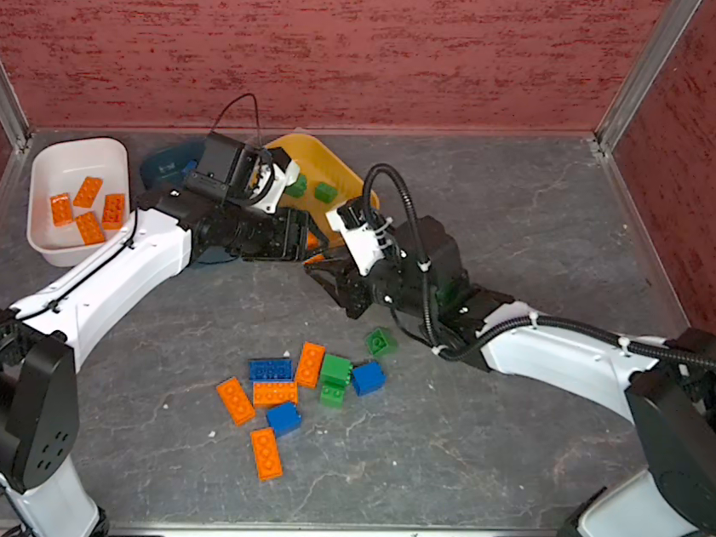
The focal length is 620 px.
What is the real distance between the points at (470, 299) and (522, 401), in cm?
30.9
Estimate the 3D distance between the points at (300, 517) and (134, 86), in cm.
80.0
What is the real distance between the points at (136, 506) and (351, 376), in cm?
33.6
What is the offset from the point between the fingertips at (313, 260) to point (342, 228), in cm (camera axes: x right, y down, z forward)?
3.2, -5.1, -9.5
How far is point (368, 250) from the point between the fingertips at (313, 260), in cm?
11.4
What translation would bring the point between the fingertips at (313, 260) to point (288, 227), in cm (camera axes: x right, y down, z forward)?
-3.6, -5.3, -10.6
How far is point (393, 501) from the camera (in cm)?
81.6
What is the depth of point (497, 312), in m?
0.648
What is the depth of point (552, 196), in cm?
114.4
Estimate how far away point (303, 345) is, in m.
0.949
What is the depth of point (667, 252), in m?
1.094
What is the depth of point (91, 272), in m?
0.534
